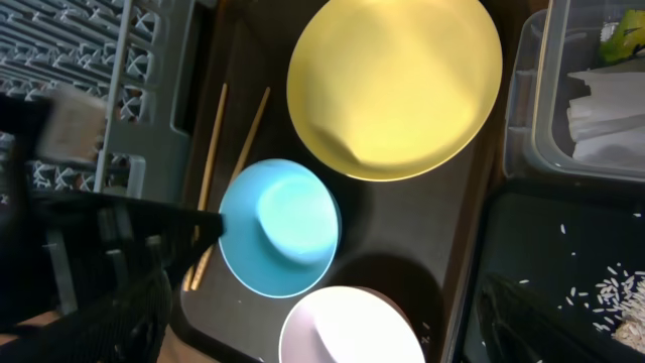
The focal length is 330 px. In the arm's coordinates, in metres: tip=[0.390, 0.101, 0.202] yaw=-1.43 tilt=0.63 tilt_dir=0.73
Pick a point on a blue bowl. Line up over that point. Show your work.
Blue bowl: at (278, 210)
Spot straight below the gripper: (409, 239)
Offset right in the picture ≈ -0.129 m
Offset up in the picture ≈ 0.024 m
Picture right, in the arm's axes = (cos(yaw), sin(yaw)) = (cos(-1.43), sin(-1.43)) = (0.140, -0.990)
Picture up, in the arm's axes = (-sin(yaw), cos(yaw)) = (0.990, 0.140)
Move = offset right * picture right + offset up * picture up = -0.129 * (0.140, -0.990) + 0.024 * (0.990, 0.140) = (0.006, 0.131) m
Target = tip + move = (0.390, 0.101) + (0.006, 0.131) = (0.396, 0.232) m
Distance to move = sqrt(0.006^2 + 0.131^2) = 0.131 m
Lined up before the move (within 0.02 m)? 0.131 >= 0.02, so no
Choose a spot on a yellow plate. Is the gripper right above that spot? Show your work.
Yellow plate: at (395, 67)
Spot straight below the gripper: (409, 239)
Offset right in the picture ≈ -0.010 m
Offset up in the picture ≈ 0.156 m
Picture right, in the arm's axes = (cos(yaw), sin(yaw)) = (cos(-1.43), sin(-1.43)) = (0.140, -0.990)
Picture up, in the arm's axes = (-sin(yaw), cos(yaw)) = (0.990, 0.140)
Move = offset right * picture right + offset up * picture up = -0.010 * (0.140, -0.990) + 0.156 * (0.990, 0.140) = (0.153, 0.032) m
Target = tip + move = (0.390, 0.101) + (0.153, 0.032) = (0.543, 0.133) m
Distance to move = sqrt(0.153^2 + 0.032^2) = 0.156 m
Lined up (within 0.02 m)? 0.156 >= 0.02, so no
